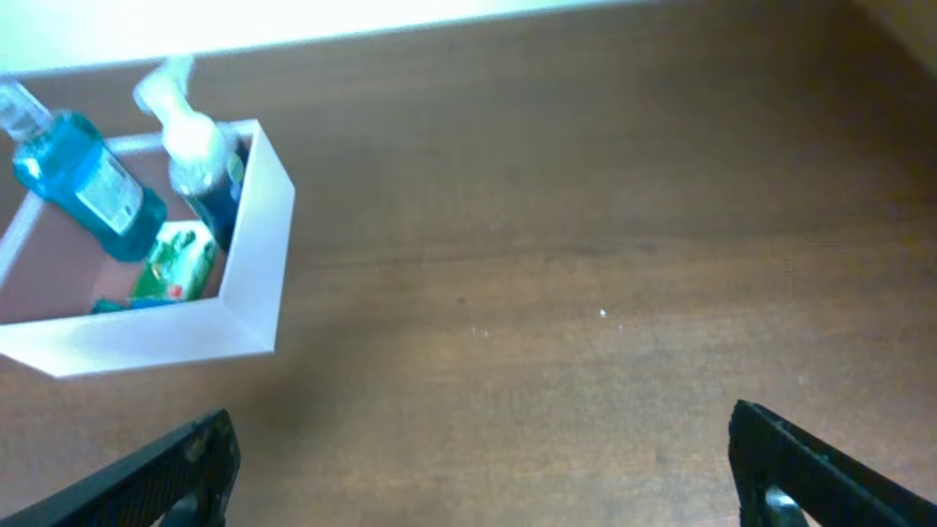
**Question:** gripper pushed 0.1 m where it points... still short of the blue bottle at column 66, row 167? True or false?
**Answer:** True

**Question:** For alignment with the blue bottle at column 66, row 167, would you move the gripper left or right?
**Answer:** Left

